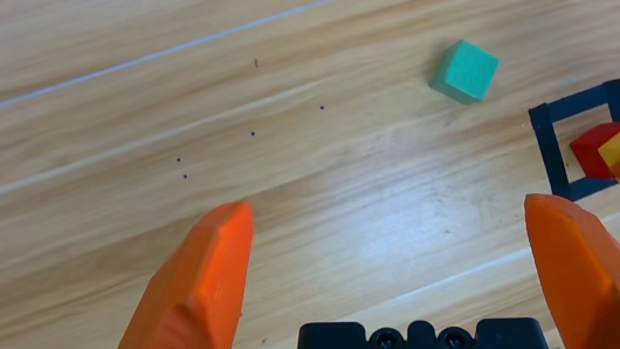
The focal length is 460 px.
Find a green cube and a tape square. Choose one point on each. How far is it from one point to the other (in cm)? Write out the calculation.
Green cube: at (463, 70), depth ≈ 39.4 cm
Tape square: at (549, 138), depth ≈ 45.2 cm
Gap across the image ≈ 11.0 cm
Depth gap = 45.2 - 39.4 = 5.8 cm
Straight-line distance = √(gap across the image² + depth gap²) = √(11.0² + 5.8²) = 12.4 cm
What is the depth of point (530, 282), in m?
0.464
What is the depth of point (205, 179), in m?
0.415
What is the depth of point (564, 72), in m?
0.448
